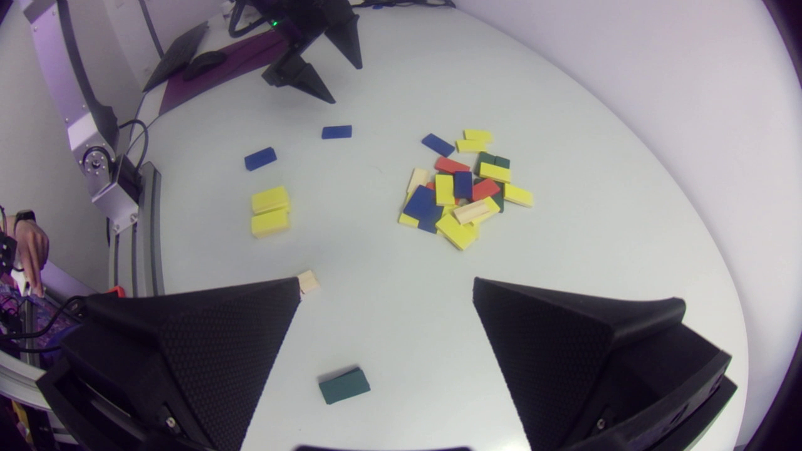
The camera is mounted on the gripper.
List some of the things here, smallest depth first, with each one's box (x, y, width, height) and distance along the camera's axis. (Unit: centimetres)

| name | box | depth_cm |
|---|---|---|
| dark green block | [319, 368, 51, 37] | 21.7 |
| yellow block | [251, 209, 38, 29] | 29.5 |
| yellow block | [435, 215, 42, 35] | 29.7 |
| yellow block | [251, 185, 38, 29] | 30.8 |
| yellow block | [504, 183, 30, 24] | 33.0 |
| red block | [472, 179, 28, 23] | 33.2 |
| blue block | [454, 171, 18, 28] | 33.4 |
| yellow block | [435, 174, 20, 32] | 33.5 |
| yellow block | [479, 162, 32, 22] | 34.5 |
| blue block | [244, 147, 33, 24] | 35.9 |
| red block | [434, 157, 37, 17] | 35.9 |
| yellow block | [456, 140, 31, 13] | 37.9 |
| blue block | [422, 133, 33, 24] | 38.0 |
| yellow block | [464, 129, 29, 14] | 39.0 |
| blue block | [321, 125, 31, 14] | 39.5 |
| black computer mouse | [182, 51, 45, 30] | 51.6 |

